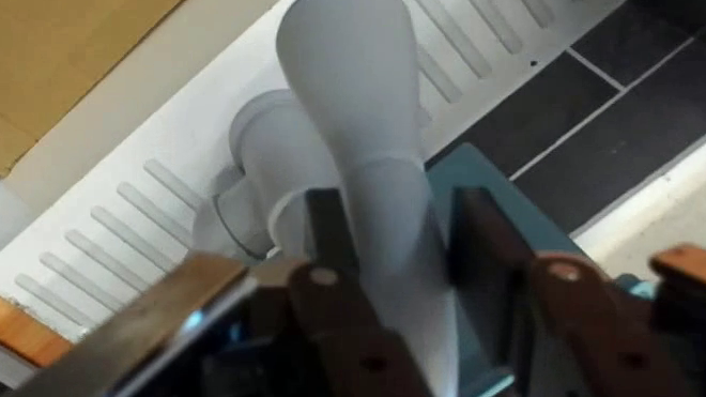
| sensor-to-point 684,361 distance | 12 cm |
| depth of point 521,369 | 12 cm |
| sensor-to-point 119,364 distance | 10 cm |
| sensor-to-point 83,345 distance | 11 cm |
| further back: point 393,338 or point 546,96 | point 546,96 |
